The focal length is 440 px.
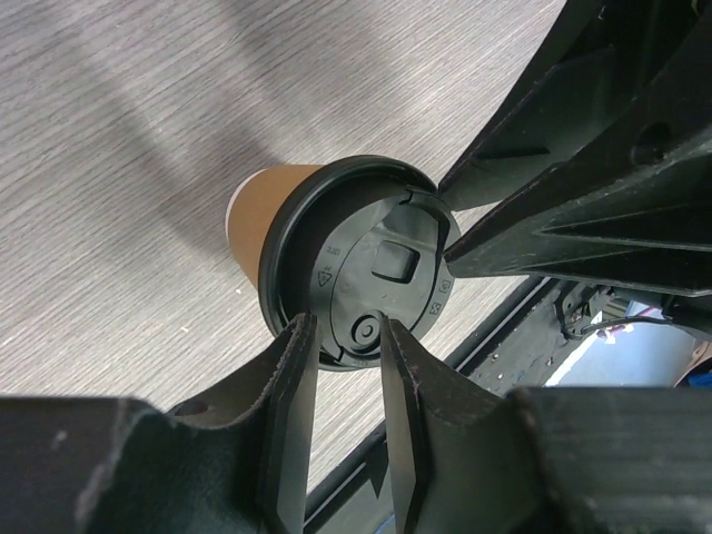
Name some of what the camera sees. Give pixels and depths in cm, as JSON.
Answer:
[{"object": "black lid", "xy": [362, 261], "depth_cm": 15.5}]

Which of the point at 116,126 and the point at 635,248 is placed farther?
the point at 116,126

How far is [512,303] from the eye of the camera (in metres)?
0.410

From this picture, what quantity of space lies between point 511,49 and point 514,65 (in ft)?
0.038

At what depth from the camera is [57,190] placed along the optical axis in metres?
0.185

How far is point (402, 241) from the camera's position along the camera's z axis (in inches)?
6.34

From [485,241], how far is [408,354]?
0.051 m

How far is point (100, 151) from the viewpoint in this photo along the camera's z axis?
0.620 ft

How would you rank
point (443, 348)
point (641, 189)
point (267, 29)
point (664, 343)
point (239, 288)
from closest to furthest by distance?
point (641, 189) < point (267, 29) < point (239, 288) < point (443, 348) < point (664, 343)

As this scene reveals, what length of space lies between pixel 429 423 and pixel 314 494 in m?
0.328

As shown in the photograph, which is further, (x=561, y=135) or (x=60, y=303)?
(x=60, y=303)

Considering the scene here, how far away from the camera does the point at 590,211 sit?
0.117 metres

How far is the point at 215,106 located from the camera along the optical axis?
210 mm

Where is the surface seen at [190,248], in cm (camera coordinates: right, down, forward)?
(-8.5, -1.1, 22.4)

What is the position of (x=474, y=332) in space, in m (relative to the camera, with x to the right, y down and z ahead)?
(0.105, 0.056, 0.390)

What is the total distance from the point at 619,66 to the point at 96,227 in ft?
0.692

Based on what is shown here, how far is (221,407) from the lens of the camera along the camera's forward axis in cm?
7.1

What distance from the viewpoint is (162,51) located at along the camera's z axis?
0.191 meters
